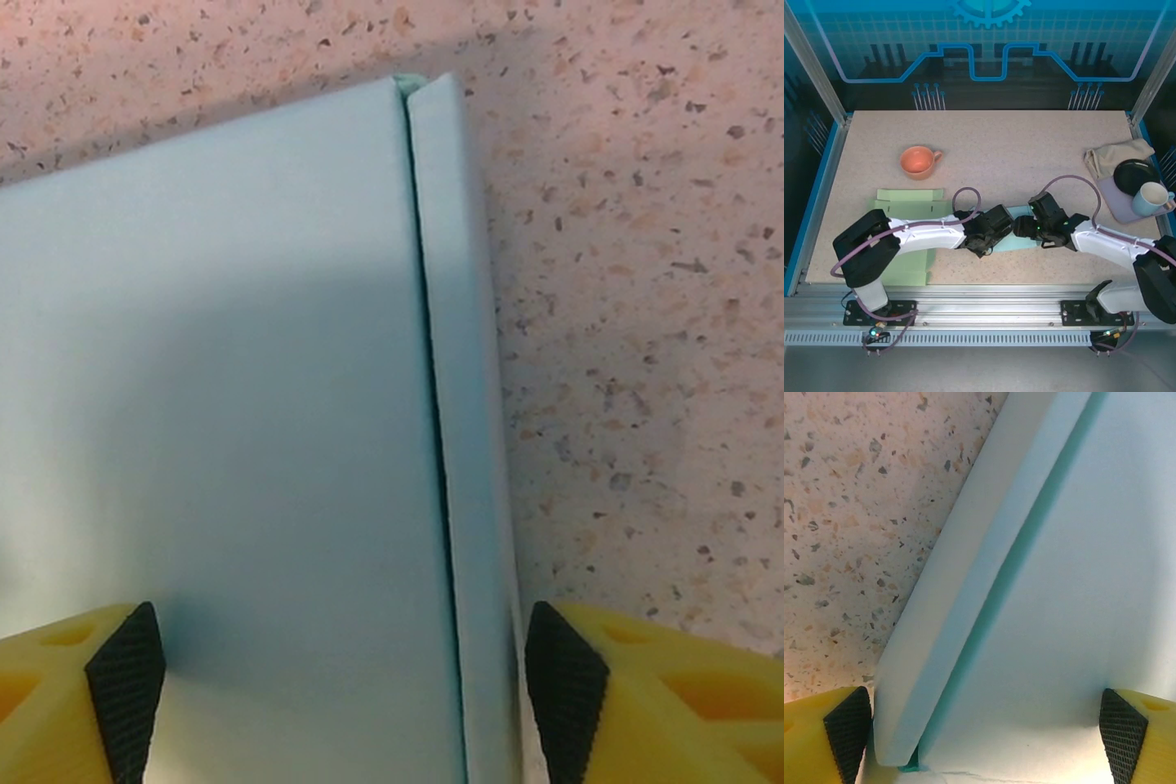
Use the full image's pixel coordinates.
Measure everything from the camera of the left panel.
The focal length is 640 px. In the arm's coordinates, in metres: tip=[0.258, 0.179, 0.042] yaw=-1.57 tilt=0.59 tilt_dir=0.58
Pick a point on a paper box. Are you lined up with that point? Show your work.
Paper box: pixel (183, 392)
Where the gripper would land: (343, 636)
Offset right in the picture ≈ -0.021 m
Offset up in the picture ≈ 0.036 m
Picture right, in the arm's axes = (cos(yaw), sin(yaw)) = (cos(-1.57), sin(-1.57)) = (0.001, -1.000)
Picture up, in the arm's axes = (-sin(yaw), cos(yaw)) = (1.000, 0.001)
Move = offset right × picture right + offset up × picture up = -0.021 × (0.001, -1.000) + 0.036 × (1.000, 0.001) = (0.036, 0.021) m
New position = tip + move = (0.258, 0.179) + (0.036, 0.021) = (0.294, 0.200) m
Length of the move = √(0.036² + 0.021²) = 0.042 m
Lined up (within 0.02 m)? 0.042 ≥ 0.02, so no
